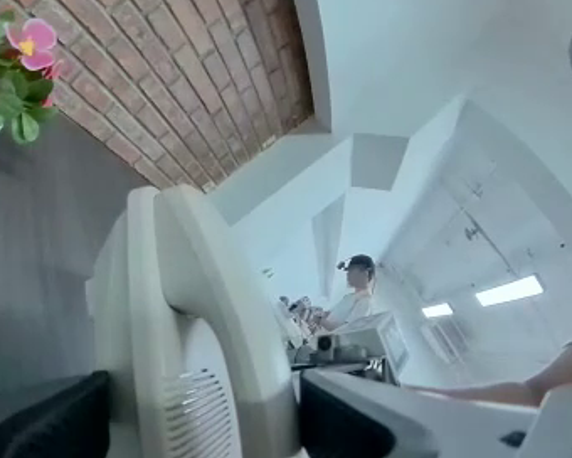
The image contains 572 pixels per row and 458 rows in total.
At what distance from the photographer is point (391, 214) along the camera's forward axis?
2793 mm

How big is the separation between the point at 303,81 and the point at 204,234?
0.98 meters

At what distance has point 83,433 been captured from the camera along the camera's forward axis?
0.06 metres

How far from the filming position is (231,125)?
2.782 ft

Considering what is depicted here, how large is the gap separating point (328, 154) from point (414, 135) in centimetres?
34.2

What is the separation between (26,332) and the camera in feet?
0.38

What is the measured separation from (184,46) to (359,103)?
693 millimetres

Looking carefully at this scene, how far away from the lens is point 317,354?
0.30 metres

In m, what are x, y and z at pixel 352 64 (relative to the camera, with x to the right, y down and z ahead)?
(0.245, -0.536, 0.806)

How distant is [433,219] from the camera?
3.62m

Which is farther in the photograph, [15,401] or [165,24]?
[165,24]

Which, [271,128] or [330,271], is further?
[330,271]

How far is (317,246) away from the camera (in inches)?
101.51

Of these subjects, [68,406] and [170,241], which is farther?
[170,241]

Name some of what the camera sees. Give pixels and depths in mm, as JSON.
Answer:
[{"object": "handset", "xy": [263, 410], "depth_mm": 81}]

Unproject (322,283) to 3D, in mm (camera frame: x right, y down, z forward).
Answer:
(624, 904, 4345)

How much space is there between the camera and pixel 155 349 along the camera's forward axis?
83 mm

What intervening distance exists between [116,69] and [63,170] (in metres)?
0.34
